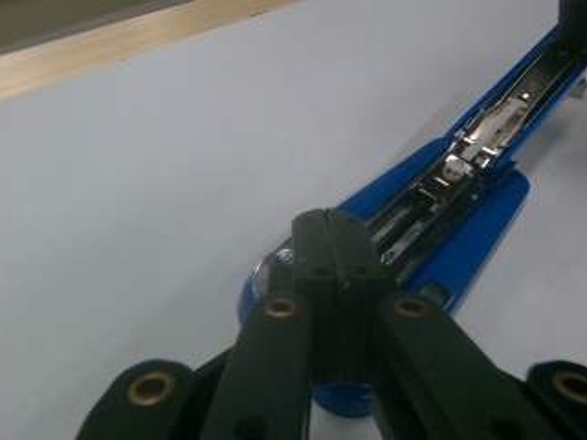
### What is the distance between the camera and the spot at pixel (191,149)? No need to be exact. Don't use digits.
Nineteen centimetres.

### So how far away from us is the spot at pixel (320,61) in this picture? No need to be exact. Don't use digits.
Twenty-six centimetres.

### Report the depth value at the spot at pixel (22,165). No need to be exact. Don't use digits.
Eighteen centimetres.

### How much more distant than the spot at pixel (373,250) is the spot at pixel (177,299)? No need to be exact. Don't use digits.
Five centimetres.

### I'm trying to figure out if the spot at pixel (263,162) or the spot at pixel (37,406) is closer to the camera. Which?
The spot at pixel (37,406).

